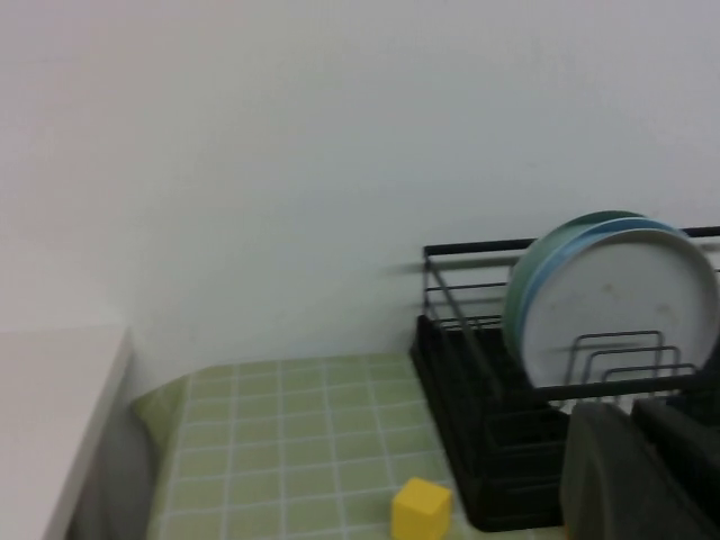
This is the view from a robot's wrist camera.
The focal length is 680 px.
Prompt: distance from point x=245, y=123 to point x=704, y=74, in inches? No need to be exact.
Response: Approximately 20in.

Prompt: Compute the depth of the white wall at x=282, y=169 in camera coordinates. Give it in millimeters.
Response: About 733mm.

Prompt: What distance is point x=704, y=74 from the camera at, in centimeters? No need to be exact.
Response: Roughly 75cm from the viewpoint.

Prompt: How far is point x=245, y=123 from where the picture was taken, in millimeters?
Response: 707mm or so.

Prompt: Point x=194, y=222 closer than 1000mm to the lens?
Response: yep

